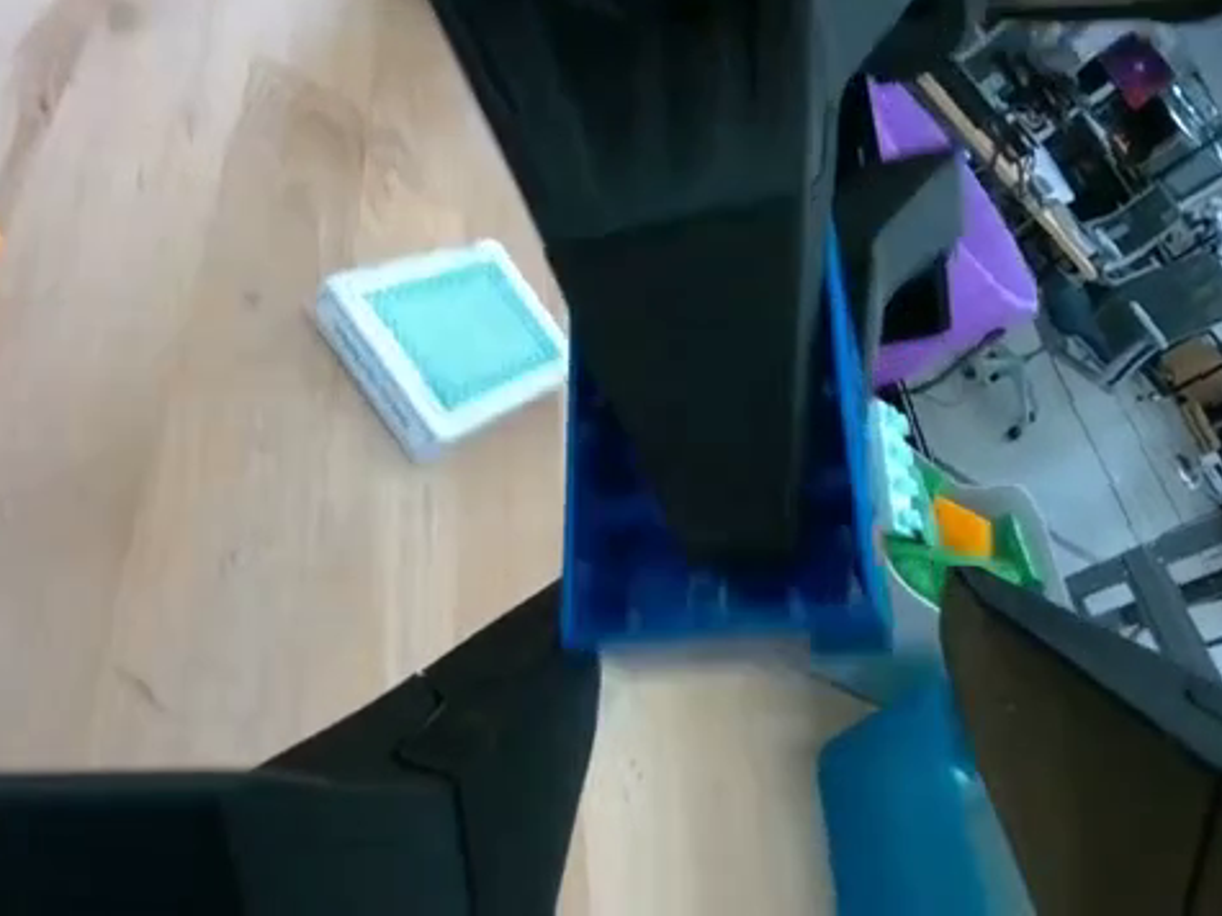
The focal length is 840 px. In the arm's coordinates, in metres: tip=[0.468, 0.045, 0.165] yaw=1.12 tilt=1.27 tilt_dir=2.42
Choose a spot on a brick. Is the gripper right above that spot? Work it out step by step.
Brick: pixel (657, 598)
Going straight down, the gripper lands at: (283, 910)
Error right in the picture ≈ -0.022 m, ignoring height (the point only appears right of the landing spot because of the viewpoint)
Error up in the picture ≈ -0.014 m, ignoring height (the point only appears above the landing spot because of the viewpoint)
Picture right, in the arm's axes = (cos(yaw), sin(yaw)) = (cos(1.12), sin(1.12)) = (0.436, 0.900)
Picture up, in the arm's axes = (-sin(yaw), cos(yaw)) = (-0.900, 0.436)
Move = error right × picture right + error up × picture up = -0.022 × (0.436, 0.900) + (-0.014) × (-0.900, 0.436) = (0.003, -0.026) m
Goal = tip + move = (0.468, 0.045) + (0.003, -0.026) = (0.471, 0.019) m
Length of the move = √(0.003² + (-0.026)²) = 0.026 m
Lined up (within 0.02 m)? 0.026 ≥ 0.02, so no
